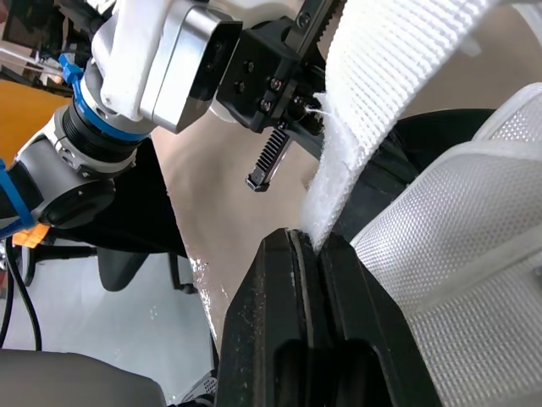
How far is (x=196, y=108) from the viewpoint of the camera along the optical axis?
0.410ft

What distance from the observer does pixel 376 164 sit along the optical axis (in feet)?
0.449

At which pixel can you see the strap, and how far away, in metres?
[385,69], 0.063 metres

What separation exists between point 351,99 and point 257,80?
77 millimetres

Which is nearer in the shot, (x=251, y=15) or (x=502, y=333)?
(x=502, y=333)

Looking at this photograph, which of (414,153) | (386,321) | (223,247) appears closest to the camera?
(386,321)

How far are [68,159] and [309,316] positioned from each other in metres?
0.241

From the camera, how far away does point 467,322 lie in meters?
0.082

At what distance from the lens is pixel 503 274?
0.261ft

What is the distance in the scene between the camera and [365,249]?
4.99 inches

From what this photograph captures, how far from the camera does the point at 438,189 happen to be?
112 mm

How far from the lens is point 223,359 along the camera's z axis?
0.058 metres

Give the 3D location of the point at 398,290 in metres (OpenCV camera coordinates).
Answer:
(0.041, 0.027, 0.105)

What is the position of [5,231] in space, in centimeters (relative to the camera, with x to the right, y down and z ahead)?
(-19.4, 1.8, 23.8)

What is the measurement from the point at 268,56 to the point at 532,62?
120mm

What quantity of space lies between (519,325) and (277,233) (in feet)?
0.195

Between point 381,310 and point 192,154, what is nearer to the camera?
point 381,310

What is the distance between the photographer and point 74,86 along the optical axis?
0.708 feet
